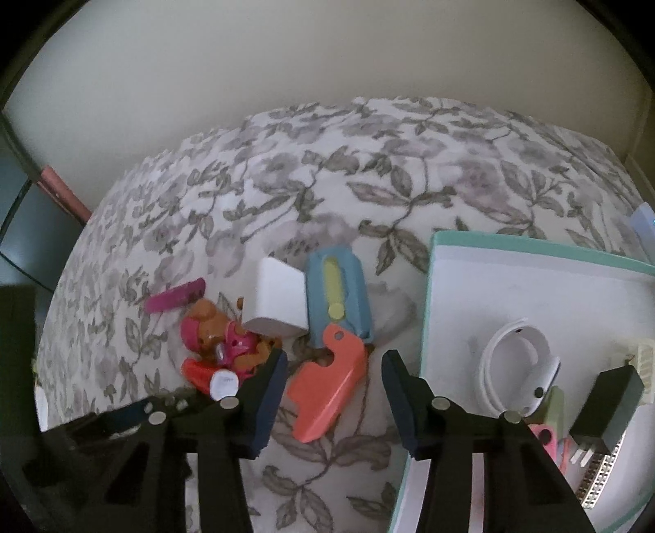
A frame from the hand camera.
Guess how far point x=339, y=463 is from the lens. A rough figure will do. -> 13 centimetres.
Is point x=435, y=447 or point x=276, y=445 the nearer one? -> Point x=435, y=447.
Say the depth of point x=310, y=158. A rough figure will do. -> 26 centimetres.
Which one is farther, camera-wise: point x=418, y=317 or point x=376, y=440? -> Point x=418, y=317.
